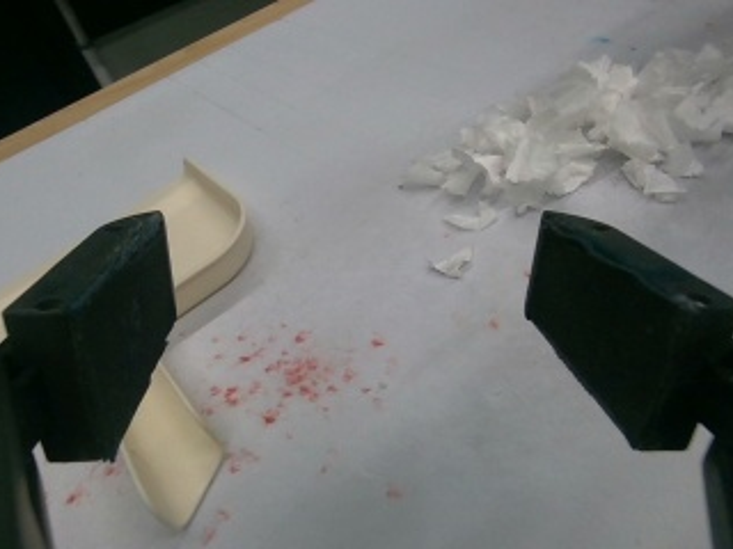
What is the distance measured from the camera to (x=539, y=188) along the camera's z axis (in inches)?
9.66

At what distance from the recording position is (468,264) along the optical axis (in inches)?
8.67

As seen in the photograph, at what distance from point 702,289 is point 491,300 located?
128 millimetres

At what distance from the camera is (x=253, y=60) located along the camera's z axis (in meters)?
0.405

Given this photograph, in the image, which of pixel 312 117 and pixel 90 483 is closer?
pixel 90 483

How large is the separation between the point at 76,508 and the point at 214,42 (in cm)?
46.3

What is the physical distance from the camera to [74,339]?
0.221ft

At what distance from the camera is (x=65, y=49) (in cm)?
138.8

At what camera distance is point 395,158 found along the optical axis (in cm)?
28.0

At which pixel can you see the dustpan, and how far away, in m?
(193, 245), 0.252 m

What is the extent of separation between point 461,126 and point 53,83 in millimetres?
1600

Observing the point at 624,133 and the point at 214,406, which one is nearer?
the point at 214,406

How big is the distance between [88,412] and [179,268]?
0.592 feet

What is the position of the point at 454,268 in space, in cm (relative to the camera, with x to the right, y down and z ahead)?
(3.7, -0.2, 21.8)

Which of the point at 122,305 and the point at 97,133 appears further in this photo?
the point at 97,133

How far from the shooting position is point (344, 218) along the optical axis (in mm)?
253

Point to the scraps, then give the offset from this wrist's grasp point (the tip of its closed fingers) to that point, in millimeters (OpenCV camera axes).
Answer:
(617, 126), offset (133, -72, 160)

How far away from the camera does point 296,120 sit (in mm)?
328

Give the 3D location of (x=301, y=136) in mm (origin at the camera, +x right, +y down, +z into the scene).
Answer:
(-42, -88, 313)
